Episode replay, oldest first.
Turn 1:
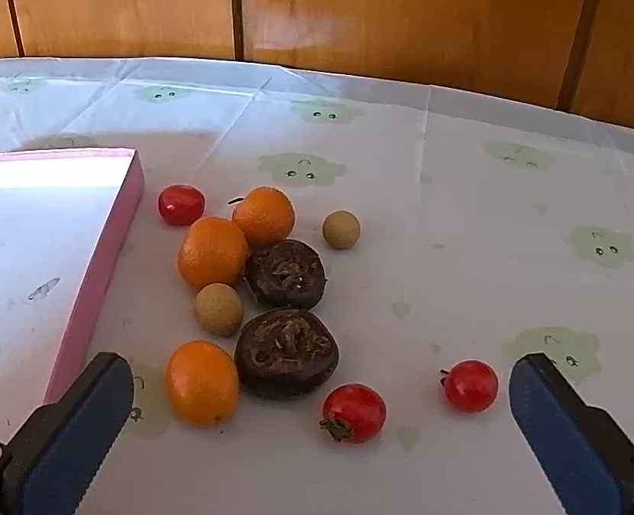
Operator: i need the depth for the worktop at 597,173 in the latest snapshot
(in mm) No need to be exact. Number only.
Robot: 373
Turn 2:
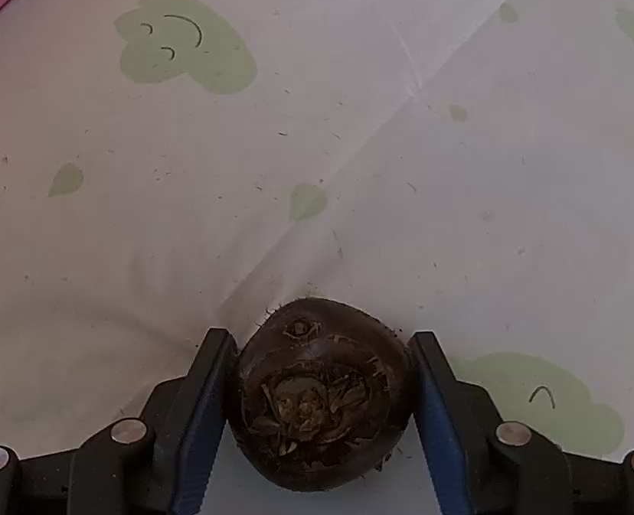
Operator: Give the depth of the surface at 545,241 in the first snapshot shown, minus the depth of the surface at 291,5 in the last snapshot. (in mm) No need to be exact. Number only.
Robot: 142
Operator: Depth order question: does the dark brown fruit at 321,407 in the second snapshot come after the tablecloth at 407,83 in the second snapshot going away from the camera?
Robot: Nope.
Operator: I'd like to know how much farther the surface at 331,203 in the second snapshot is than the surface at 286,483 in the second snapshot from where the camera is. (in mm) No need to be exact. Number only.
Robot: 40
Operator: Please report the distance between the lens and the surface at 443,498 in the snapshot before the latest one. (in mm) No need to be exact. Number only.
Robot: 186
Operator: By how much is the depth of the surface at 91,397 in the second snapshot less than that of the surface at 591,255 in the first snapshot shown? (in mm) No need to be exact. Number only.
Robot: 186
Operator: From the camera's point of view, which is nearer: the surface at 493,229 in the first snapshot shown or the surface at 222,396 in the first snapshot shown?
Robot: surface at 222,396 in the first snapshot shown
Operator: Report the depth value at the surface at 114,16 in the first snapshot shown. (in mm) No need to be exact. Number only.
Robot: 506
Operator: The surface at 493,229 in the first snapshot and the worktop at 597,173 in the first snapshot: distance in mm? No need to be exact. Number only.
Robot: 156
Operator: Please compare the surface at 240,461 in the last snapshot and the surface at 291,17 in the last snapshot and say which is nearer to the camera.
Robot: surface at 240,461 in the last snapshot
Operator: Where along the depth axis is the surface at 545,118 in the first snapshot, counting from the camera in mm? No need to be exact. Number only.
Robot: 434
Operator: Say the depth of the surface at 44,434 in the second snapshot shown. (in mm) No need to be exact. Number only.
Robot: 107
